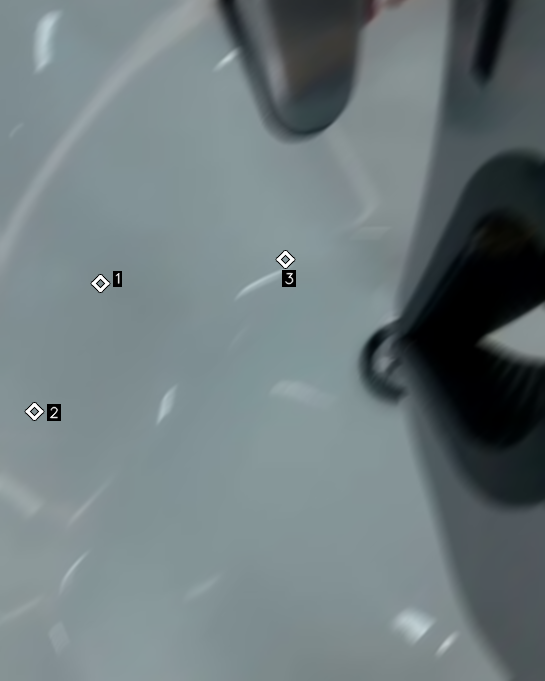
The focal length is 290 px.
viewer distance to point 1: 20.4 cm
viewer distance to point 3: 24.9 cm
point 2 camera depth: 20.1 cm
